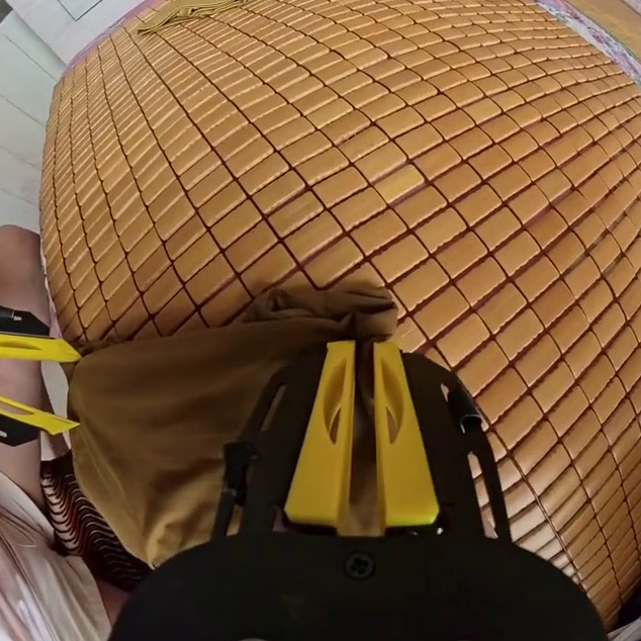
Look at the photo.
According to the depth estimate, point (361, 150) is 185 millimetres from the camera.
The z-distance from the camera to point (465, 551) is 38 millimetres.
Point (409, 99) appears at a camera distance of 186 millimetres.
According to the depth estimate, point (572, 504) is 121 millimetres from the camera.
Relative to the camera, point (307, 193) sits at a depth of 184 millimetres.
